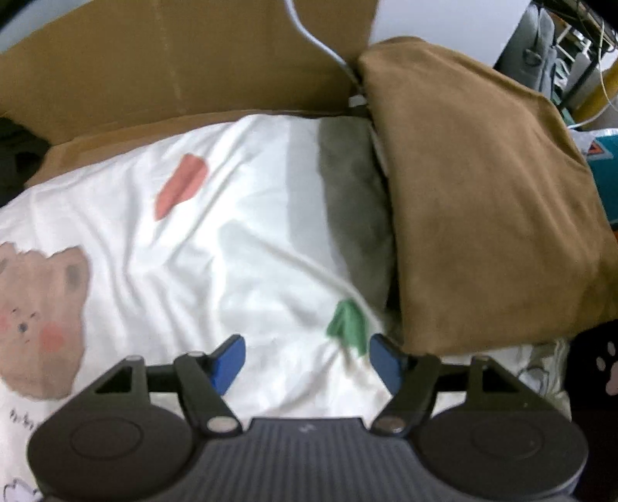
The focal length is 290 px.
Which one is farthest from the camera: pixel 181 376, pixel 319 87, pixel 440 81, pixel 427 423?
pixel 319 87

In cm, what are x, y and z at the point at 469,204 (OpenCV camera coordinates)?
(12.0, -4.9, 18.2)

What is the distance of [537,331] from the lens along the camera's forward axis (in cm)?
17.6

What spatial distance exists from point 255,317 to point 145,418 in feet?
0.57

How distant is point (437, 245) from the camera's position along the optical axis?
18.7cm

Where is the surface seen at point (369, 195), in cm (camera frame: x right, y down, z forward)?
(6.5, -7.8, 28.0)

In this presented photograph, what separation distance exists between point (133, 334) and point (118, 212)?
131 mm

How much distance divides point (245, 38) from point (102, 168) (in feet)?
0.75

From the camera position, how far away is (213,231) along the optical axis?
0.25 m

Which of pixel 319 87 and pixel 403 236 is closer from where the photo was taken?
pixel 403 236

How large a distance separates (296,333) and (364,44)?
0.33m

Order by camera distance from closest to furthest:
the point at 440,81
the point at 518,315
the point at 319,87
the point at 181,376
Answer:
the point at 181,376 → the point at 518,315 → the point at 440,81 → the point at 319,87

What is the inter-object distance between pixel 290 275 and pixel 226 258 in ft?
0.19

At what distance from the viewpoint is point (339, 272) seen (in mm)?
245

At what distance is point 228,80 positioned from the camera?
0.984ft

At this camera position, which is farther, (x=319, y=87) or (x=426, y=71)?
(x=319, y=87)

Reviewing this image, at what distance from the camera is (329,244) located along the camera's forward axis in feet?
0.84

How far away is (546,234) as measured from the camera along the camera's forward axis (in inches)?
6.66

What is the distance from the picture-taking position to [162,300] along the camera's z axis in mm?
225

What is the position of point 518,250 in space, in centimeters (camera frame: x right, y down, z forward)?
(16.4, -1.7, 17.6)

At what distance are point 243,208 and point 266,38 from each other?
210 mm

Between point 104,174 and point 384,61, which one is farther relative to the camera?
point 104,174

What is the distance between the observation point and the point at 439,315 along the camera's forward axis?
0.19 meters
